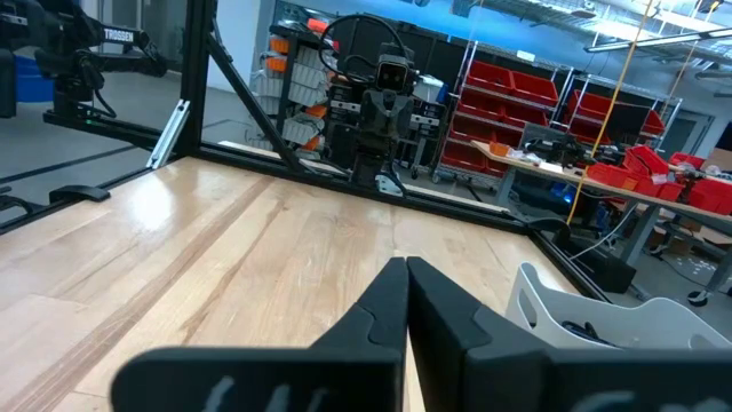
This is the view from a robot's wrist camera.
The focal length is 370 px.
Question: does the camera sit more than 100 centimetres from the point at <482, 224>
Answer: No

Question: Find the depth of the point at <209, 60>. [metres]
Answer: I'd estimate 0.740 metres.

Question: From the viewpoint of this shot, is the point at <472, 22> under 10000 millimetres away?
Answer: Yes

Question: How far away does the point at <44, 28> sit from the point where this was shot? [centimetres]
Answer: 55.4 centimetres.

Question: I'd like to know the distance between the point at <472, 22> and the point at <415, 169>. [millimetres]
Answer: Roughly 1913 millimetres in a straight line.

